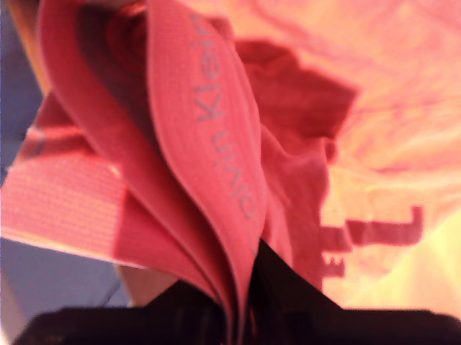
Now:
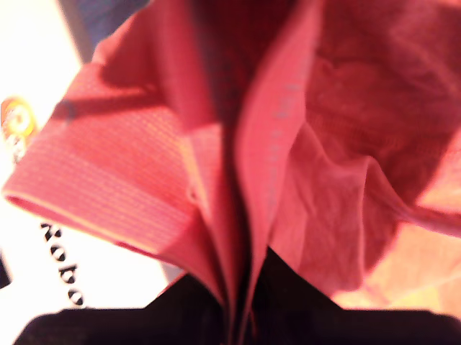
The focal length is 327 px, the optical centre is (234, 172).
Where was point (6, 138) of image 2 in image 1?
out of view
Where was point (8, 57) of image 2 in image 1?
out of view
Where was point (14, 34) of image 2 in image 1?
out of view
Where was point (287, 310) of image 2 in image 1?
on the gripper
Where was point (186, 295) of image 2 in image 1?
on the gripper
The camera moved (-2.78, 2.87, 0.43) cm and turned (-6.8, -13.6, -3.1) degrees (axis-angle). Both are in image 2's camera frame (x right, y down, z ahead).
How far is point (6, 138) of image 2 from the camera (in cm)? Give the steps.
In image 1: out of view, so can't triangulate
Depth by eye ≈ 24.8 cm
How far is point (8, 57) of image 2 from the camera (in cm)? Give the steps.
In image 1: out of view, so can't triangulate
Depth by eye ≈ 23.7 cm
